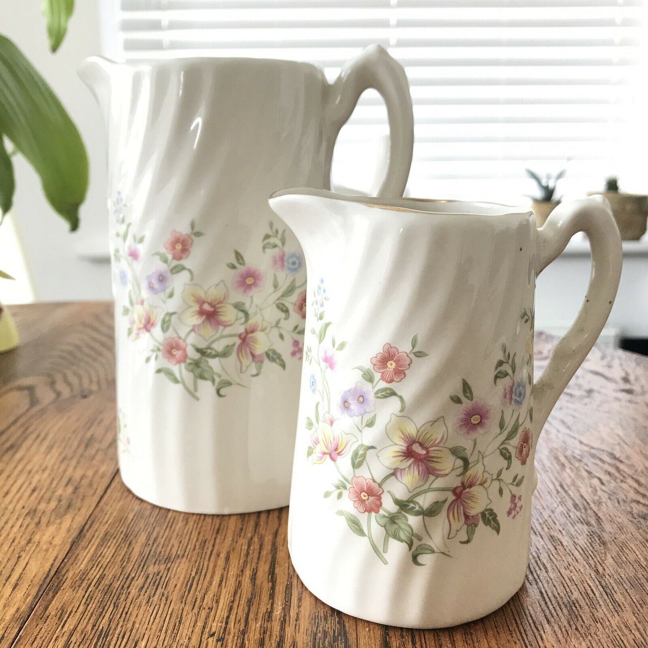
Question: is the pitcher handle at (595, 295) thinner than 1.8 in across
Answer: Yes.

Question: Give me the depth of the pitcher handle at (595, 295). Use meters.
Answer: 0.32 m.

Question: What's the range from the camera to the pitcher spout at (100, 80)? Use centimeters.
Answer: 36 cm.

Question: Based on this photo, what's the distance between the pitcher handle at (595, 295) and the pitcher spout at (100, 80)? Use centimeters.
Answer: 19 cm.

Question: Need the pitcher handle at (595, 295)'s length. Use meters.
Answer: 0.07 m.

